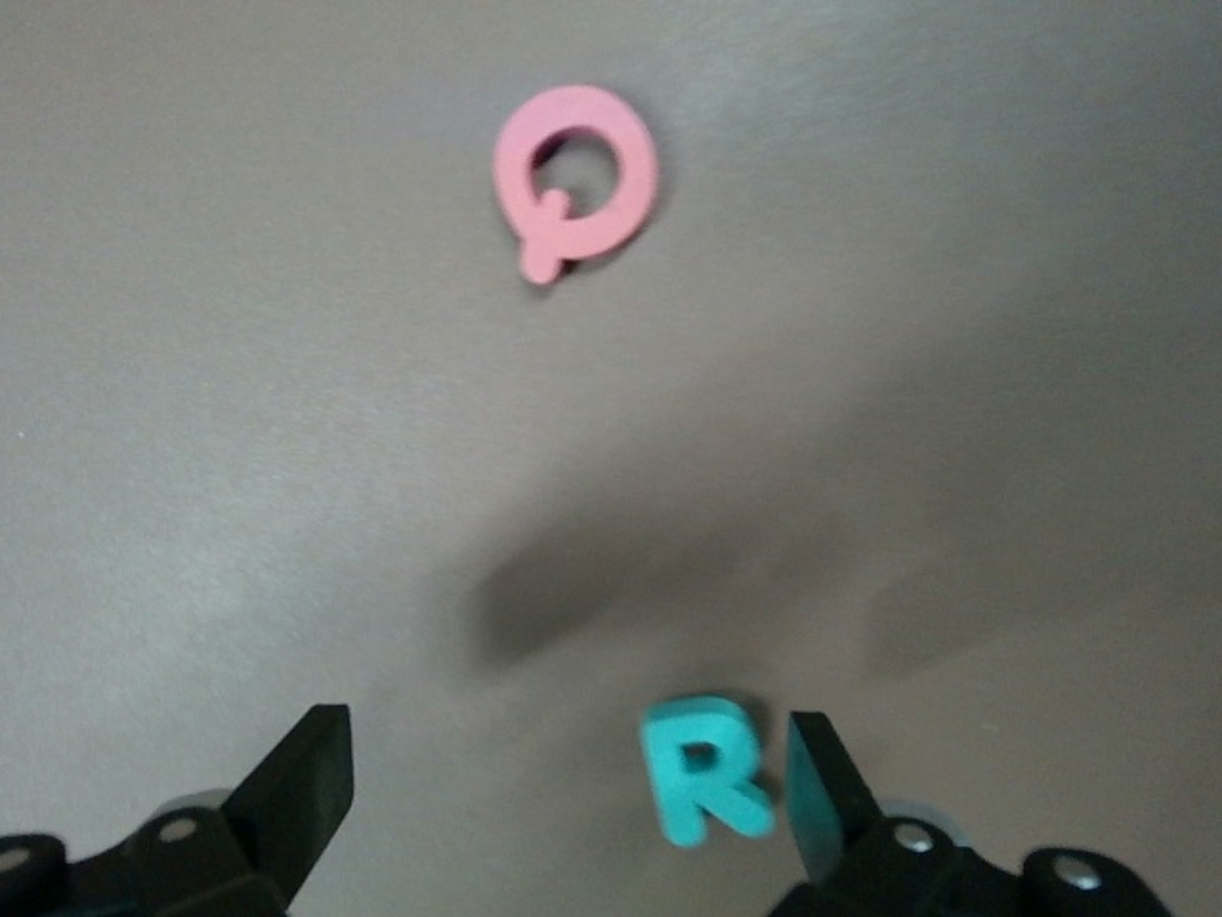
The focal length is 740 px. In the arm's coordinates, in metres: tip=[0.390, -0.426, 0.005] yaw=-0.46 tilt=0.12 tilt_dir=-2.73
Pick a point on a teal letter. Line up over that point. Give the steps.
Teal letter: pixel (697, 740)
Where the gripper would land: (577, 717)
Gap right in the picture ≈ 0.028 m
Gap up in the picture ≈ -0.003 m
Picture right, in the arm's axes = (cos(yaw), sin(yaw)) = (cos(-0.46), sin(-0.46)) = (0.896, -0.444)
Picture up, in the arm's axes = (-sin(yaw), cos(yaw)) = (0.444, 0.896)
Move = gap right × picture right + gap up × picture up = 0.028 × (0.896, -0.444) + (-0.003) × (0.444, 0.896) = (0.024, -0.015) m
New position = tip + move = (0.390, -0.426) + (0.024, -0.015) = (0.414, -0.441) m
Distance to move = √(0.024² + (-0.015)²) = 0.028 m
Lined up before the move (within 0.02 m)? 0.028 ≥ 0.02, so no
